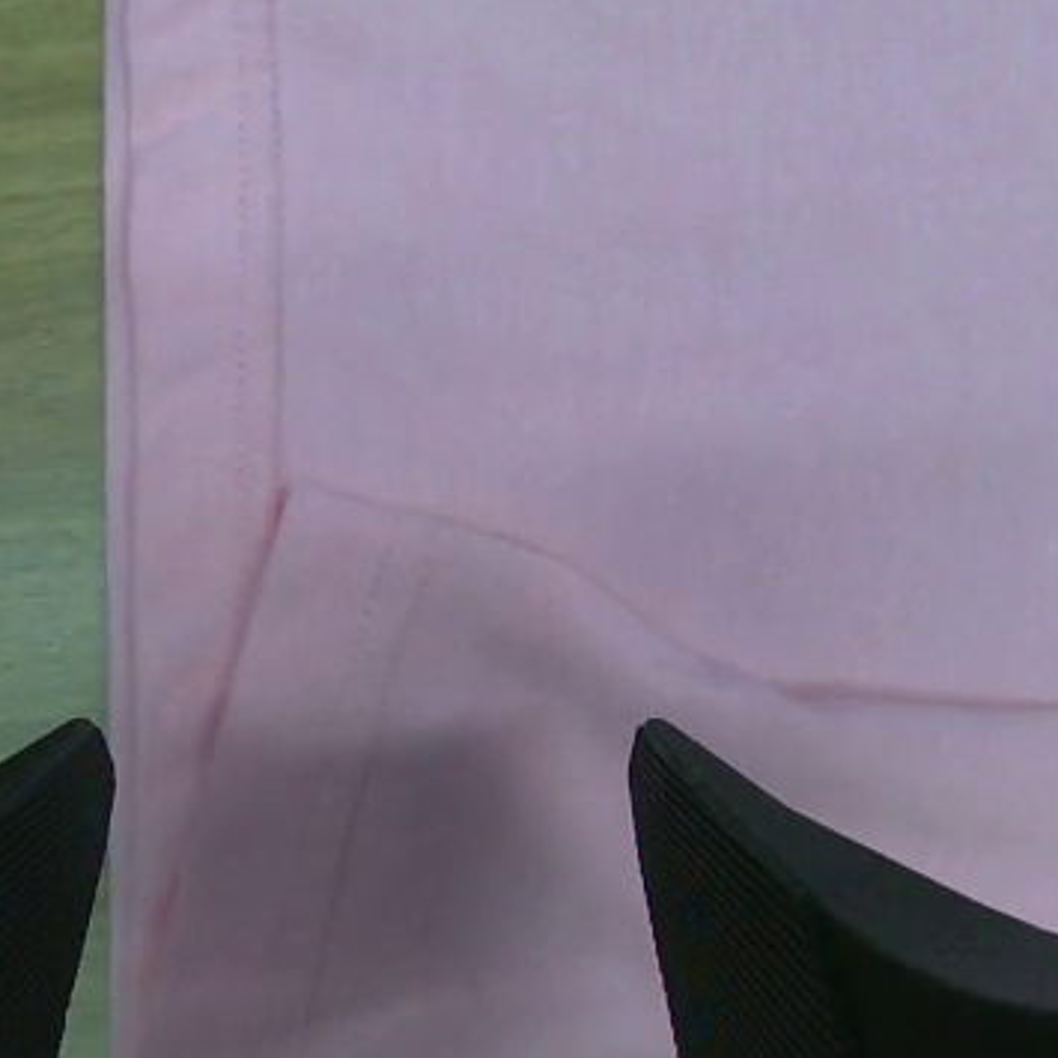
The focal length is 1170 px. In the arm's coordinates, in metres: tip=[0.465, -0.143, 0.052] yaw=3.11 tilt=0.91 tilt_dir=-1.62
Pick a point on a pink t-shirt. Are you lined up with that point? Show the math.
Pink t-shirt: at (704, 320)
Where the gripper would land, going straight down: (369, 730)
Gap right in the picture ≈ 0.053 m
Gap up in the picture ≈ 0.064 m
Picture right, in the arm's axes = (cos(yaw), sin(yaw)) = (cos(3.11), sin(3.11)) = (-1.000, 0.032)
Picture up, in the arm's axes = (-sin(yaw), cos(yaw)) = (-0.032, -1.000)
Move = gap right · picture right + gap up · picture up = 0.053 · (-1.000, 0.032) + 0.064 · (-0.032, -1.000) = (-0.055, -0.062) m
Goal = tip + move = (0.465, -0.143) + (-0.055, -0.062) = (0.410, -0.205) m
Length of the move = √((-0.055)² + (-0.062)²) = 0.083 m
Lined up (within 0.02 m)? 0.083 ≥ 0.02, so no
